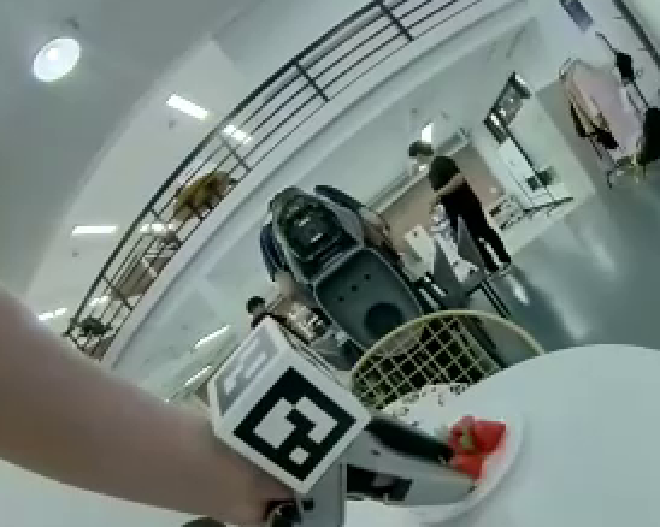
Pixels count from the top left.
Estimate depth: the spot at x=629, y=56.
Approx. 270.8 cm.
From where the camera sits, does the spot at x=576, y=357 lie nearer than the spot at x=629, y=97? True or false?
True.
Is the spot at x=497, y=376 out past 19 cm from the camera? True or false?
True.
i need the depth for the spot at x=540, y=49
Approx. 391.4 cm.
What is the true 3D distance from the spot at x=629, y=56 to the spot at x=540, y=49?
Approx. 135.9 cm.
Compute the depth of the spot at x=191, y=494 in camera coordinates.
Approx. 22.1 cm.
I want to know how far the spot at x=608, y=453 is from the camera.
Approx. 17.7 cm.
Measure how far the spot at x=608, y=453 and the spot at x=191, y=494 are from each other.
Approx. 29.2 cm.
